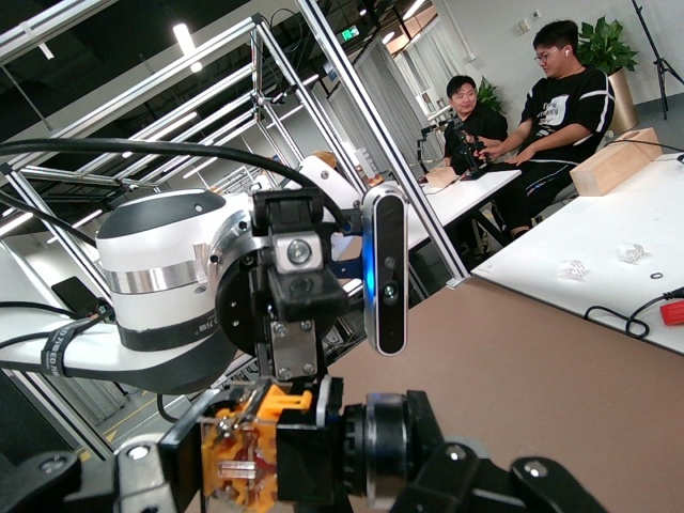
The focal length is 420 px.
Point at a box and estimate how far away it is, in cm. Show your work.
Position in the image: (618, 160)
Edges: (606, 147), (627, 177)
Apparent size = √((627 − 606)² + (177 − 147)²) = 37 px
Real size ≈ 12.0 cm
Depth = focal length × real size ÷ apparent size = 420 × 12.0 ÷ 37 = 136.2 cm
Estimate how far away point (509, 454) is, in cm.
67.7
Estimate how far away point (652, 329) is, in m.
0.73
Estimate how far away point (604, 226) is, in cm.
111.5
